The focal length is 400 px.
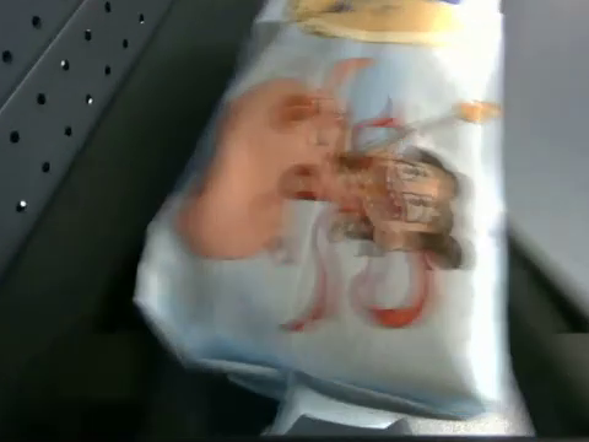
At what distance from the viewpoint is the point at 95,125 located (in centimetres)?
25.9

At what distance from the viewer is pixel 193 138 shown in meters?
0.256

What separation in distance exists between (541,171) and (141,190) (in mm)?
212

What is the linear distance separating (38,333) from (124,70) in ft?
0.576

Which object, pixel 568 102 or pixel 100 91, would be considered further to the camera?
pixel 100 91

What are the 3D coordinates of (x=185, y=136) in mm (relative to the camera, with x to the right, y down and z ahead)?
(-69, -53, 256)

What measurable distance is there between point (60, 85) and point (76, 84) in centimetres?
1.1

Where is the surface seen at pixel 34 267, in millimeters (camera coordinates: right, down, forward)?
(-144, 26, 221)

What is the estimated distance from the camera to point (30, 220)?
0.224 meters

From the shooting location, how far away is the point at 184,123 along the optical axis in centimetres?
26.1

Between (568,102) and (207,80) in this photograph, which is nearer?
(568,102)

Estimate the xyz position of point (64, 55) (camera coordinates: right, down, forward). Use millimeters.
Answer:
(-133, -95, 233)

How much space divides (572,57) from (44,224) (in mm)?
308

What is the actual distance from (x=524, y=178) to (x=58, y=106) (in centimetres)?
25.1

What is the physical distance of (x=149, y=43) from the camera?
294 mm

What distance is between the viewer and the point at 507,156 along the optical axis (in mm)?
193

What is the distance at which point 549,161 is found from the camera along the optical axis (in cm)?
18.9

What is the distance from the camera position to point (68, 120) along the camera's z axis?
0.788 ft

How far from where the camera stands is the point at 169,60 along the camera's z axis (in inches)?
11.24

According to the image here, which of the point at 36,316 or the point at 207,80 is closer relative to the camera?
the point at 36,316

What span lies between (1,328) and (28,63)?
0.459 feet
